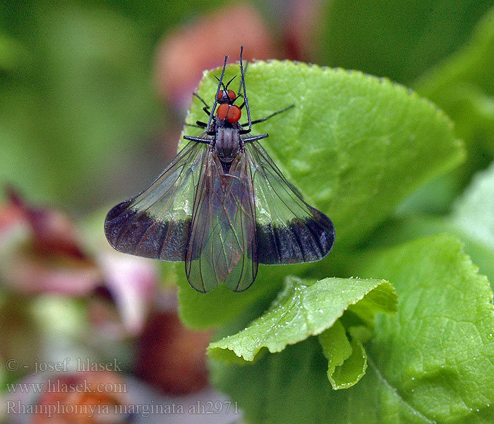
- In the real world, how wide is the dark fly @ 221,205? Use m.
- ~0.013 m
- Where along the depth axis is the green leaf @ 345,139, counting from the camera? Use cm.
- ~5.0 cm
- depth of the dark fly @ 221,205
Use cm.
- ~5.0 cm
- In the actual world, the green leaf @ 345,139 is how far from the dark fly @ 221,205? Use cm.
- ~0.8 cm
